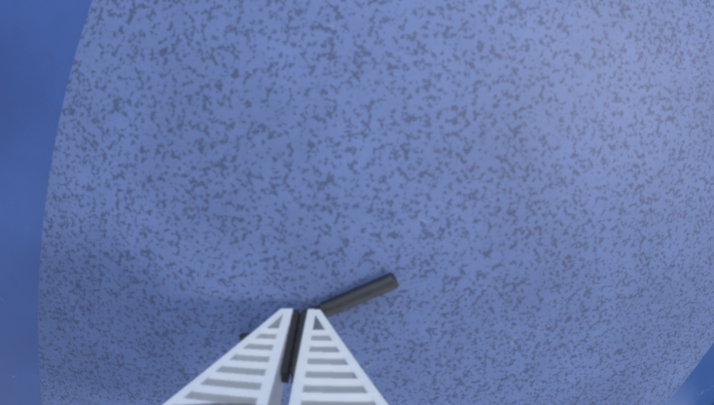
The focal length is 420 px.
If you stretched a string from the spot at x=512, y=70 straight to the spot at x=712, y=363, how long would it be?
That's roughly 23.7 centimeters.
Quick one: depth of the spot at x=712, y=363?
Estimated at 19.1 centimeters.
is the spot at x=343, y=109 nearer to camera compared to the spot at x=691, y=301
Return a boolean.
True
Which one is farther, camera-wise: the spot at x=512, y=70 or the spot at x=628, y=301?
It's the spot at x=628, y=301.
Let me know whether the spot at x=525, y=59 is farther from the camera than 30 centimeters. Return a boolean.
False
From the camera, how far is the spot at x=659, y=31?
12.6 centimeters or so.
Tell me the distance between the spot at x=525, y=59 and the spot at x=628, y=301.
About 12.2 centimeters, straight-line.
